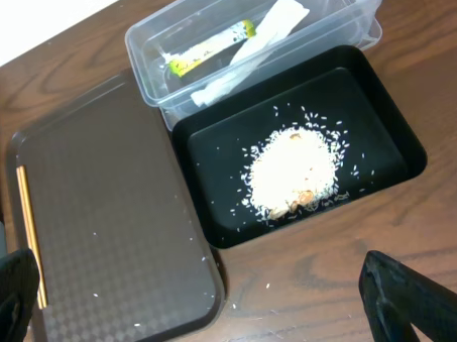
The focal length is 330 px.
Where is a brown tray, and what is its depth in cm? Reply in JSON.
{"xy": [131, 288], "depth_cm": 46.2}
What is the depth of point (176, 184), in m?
0.479
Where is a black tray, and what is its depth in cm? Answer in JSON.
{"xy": [331, 85], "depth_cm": 44.5}
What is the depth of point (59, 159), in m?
0.559
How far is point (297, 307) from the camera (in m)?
0.393
